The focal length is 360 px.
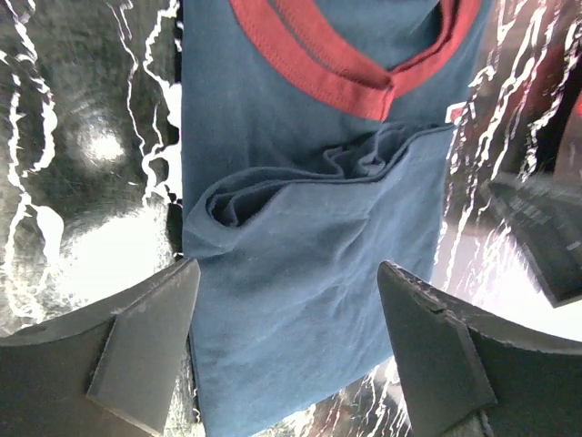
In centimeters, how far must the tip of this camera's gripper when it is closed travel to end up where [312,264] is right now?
7.1

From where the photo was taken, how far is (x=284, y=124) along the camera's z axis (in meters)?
0.20

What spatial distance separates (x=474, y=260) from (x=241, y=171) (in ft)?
1.18

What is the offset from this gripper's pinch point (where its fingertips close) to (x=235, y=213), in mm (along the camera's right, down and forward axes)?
(-27, -23, 30)

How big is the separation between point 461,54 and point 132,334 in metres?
0.28

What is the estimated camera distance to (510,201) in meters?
0.21

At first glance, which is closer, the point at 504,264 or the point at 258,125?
the point at 258,125

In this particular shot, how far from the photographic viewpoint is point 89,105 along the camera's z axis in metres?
0.15

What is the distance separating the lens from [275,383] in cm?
25.1

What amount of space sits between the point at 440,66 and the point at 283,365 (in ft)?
0.78

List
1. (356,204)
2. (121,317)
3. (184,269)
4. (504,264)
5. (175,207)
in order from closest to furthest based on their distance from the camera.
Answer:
(121,317) < (184,269) < (175,207) < (356,204) < (504,264)

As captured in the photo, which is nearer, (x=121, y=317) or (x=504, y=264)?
(x=121, y=317)

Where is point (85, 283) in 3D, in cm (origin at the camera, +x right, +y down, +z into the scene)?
(-10.0, 3.0, 17.0)

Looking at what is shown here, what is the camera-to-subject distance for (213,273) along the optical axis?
192mm

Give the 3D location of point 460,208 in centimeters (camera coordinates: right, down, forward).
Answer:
(17.5, -1.4, 36.8)

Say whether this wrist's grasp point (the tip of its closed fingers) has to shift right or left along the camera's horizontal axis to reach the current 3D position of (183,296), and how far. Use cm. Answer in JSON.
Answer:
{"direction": "left", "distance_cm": 3.7}

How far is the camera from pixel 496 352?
6.3cm

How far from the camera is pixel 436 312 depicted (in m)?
0.09

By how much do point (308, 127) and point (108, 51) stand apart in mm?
106

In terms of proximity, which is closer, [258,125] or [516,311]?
[258,125]

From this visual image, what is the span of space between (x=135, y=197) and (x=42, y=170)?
0.128ft

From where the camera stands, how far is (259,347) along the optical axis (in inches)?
9.01

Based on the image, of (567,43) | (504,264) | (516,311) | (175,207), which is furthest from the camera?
(516,311)

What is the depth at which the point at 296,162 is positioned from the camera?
0.21 m

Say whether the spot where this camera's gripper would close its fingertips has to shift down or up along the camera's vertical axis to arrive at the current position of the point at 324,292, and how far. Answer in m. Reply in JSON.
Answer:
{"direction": "down", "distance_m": 0.030}

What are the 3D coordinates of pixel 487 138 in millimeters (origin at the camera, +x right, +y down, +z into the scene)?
(196, -83, 353)

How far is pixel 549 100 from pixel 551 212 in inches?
11.78
